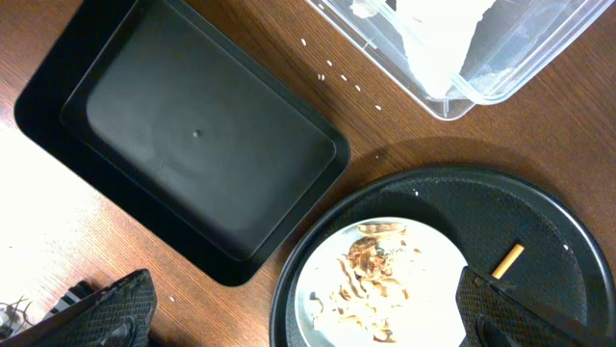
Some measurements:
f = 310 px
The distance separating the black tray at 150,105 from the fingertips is 298 mm.
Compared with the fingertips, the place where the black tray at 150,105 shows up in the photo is higher.
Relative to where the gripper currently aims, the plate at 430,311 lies 134 mm right and 212 mm down.
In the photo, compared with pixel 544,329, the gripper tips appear higher.
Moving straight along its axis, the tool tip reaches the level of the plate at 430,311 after 169 mm.
